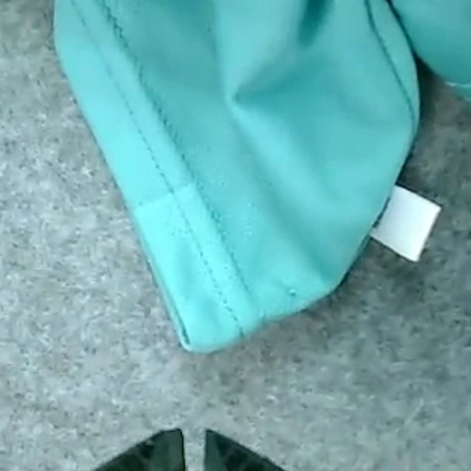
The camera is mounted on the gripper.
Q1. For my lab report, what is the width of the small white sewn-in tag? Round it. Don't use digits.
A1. one centimetre

